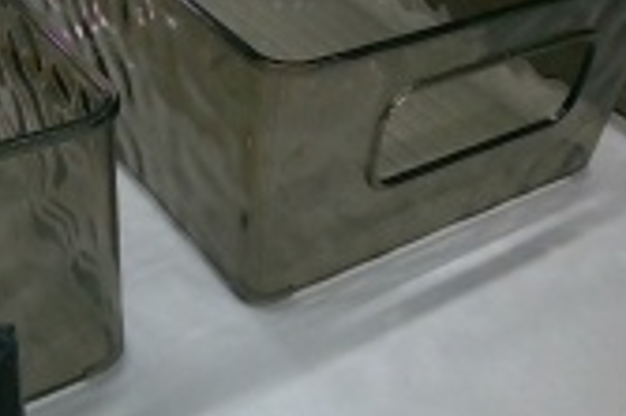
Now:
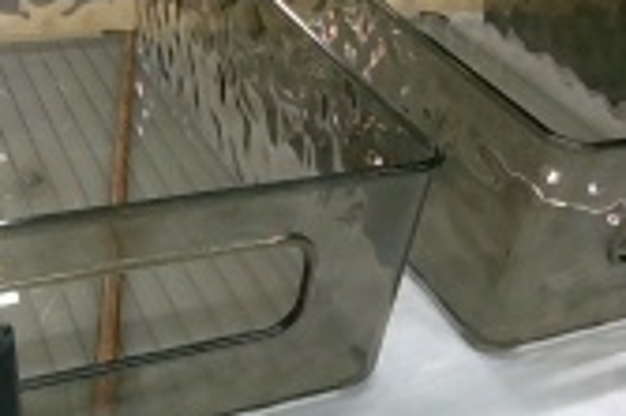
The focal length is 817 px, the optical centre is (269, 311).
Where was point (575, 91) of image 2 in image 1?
out of view
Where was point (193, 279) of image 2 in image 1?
out of view
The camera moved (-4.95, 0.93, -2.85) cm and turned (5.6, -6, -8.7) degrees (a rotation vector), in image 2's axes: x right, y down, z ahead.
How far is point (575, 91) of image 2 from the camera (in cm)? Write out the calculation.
In image 1: out of view, so can't triangulate
Depth ≈ 40.3 cm
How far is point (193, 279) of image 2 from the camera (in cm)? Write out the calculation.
In image 1: out of view, so can't triangulate
Depth ≈ 26.6 cm
